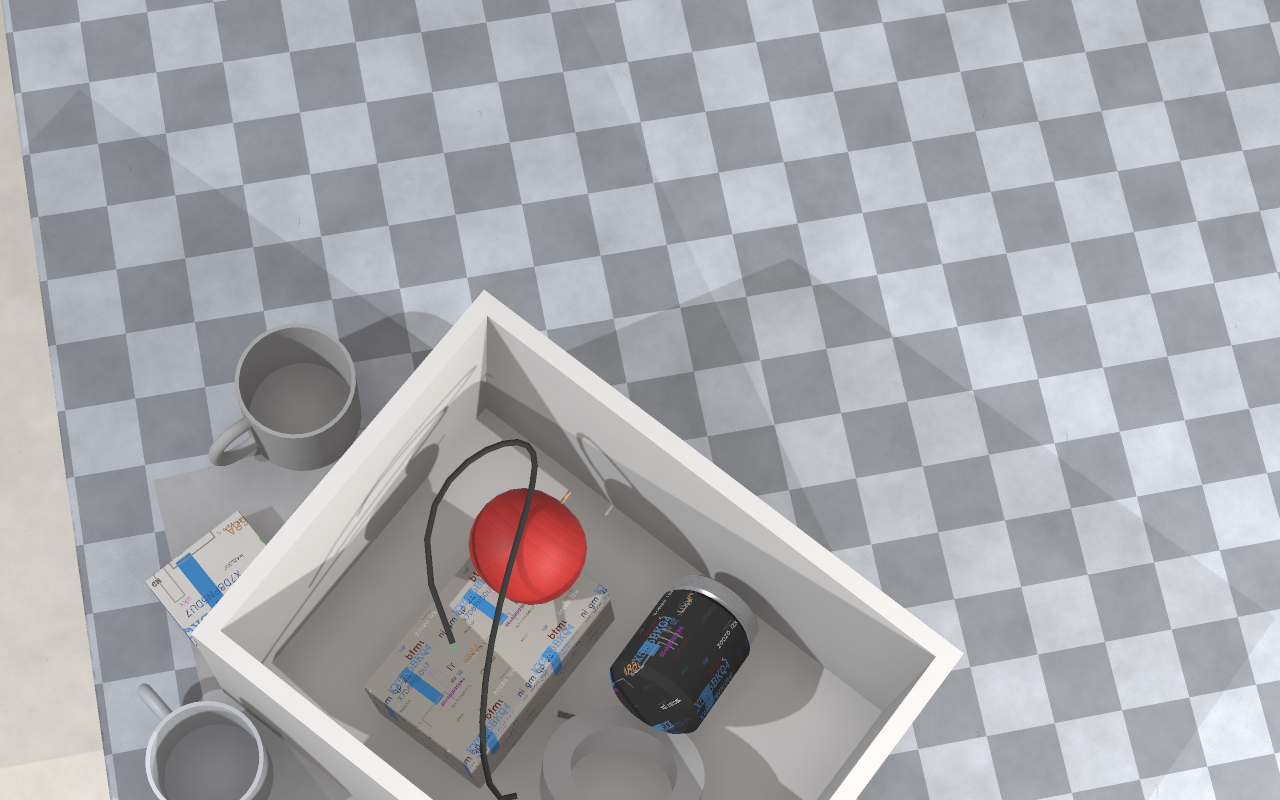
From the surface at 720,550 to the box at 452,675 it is 0.21 m.
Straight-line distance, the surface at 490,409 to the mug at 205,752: 0.33 m.
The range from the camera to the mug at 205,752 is 1.75 m.
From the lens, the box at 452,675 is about 1.70 m away.
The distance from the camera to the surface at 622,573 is 1.81 m.
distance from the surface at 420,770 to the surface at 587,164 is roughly 0.49 m
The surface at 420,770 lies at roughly 1.75 m from the camera.
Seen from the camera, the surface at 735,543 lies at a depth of 1.68 m.
